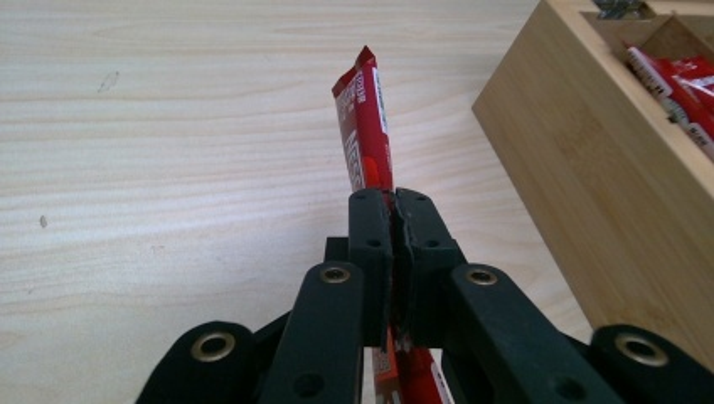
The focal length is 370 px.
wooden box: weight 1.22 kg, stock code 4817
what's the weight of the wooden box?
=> 1.22 kg
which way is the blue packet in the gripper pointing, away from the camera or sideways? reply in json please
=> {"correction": "the packet in the gripper is red, not blue", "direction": "away from the camera"}
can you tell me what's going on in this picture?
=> a black gripper is holding a slim red packet over a pale wood-grain surface. to the right there's an open wooden box with more red packets inside.
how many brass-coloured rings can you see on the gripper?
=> there are four brass-coloured rings.
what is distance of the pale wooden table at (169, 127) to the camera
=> approximately 179 millimetres
